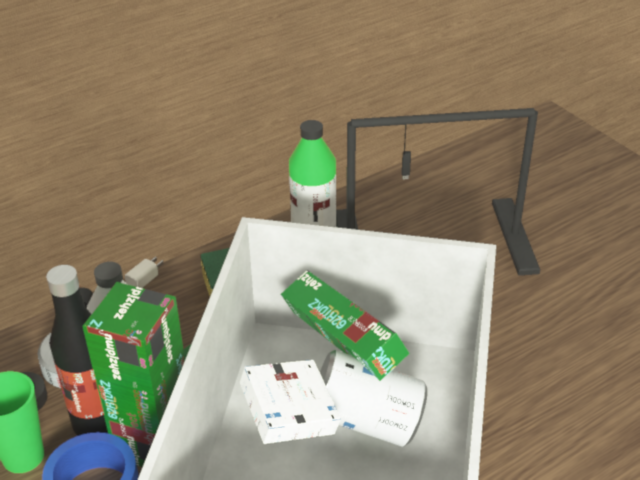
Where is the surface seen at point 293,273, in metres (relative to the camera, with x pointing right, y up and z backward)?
(-0.032, -0.041, -1.191)

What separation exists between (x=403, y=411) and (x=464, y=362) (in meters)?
0.22

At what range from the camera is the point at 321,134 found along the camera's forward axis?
1.28 m

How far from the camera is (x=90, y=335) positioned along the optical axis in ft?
3.18

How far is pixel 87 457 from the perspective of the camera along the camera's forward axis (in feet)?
3.53

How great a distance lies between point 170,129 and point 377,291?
1.91m

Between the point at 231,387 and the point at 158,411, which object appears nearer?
the point at 158,411

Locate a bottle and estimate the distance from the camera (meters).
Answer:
(74, 353), 1.030 meters

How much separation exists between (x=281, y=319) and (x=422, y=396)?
28.4 centimetres

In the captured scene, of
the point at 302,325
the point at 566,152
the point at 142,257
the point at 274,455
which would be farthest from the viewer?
the point at 142,257

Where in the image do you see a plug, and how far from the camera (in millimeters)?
[143,273], 1306 millimeters

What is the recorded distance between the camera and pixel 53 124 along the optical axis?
118.15 inches

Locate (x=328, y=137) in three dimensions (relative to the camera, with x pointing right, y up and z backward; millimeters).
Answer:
(26, 309, -2926)

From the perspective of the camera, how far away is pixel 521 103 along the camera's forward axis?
3.06 m

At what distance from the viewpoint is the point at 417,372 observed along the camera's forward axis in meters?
1.19

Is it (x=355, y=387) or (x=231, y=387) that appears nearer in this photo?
(x=355, y=387)

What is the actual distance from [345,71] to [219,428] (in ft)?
7.37

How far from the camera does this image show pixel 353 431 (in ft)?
3.68

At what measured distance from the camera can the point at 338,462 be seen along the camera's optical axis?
108.9 cm
